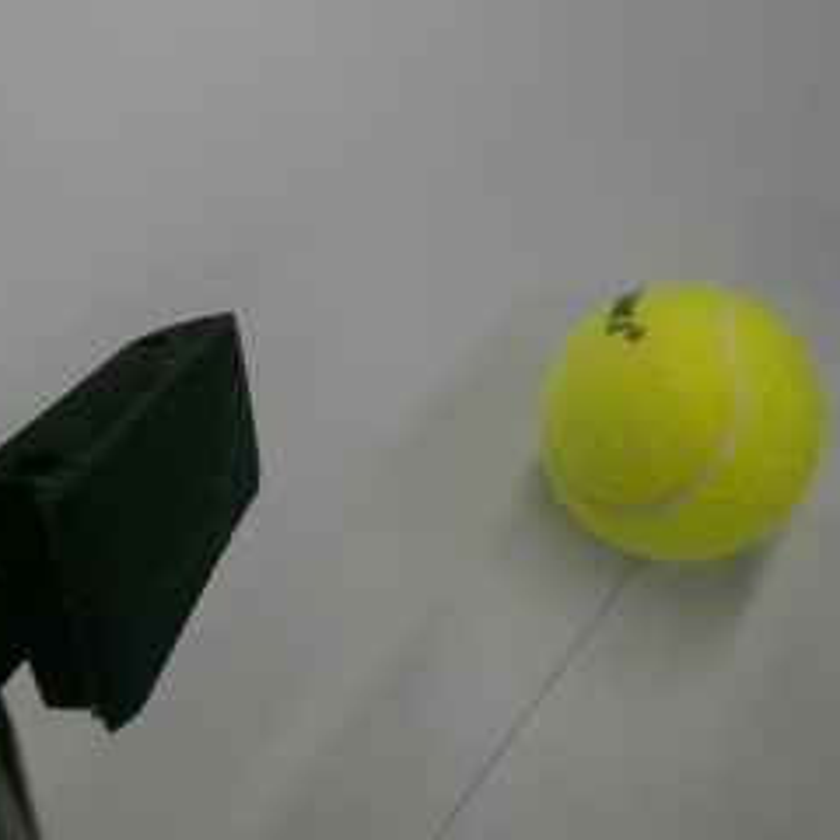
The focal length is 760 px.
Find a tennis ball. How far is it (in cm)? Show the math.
Pixel: (680, 407)
Opposite edges: (540, 420), (820, 420)
Span in the image = 820 − 540 = 280 px
Actual span ≈ 6.2 cm
Depth = focal length × actual span ÷ span in the image = 760 × 6.2 ÷ 280 = 16.8 cm
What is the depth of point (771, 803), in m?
0.178
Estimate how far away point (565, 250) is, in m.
0.253
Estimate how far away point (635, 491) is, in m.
0.162
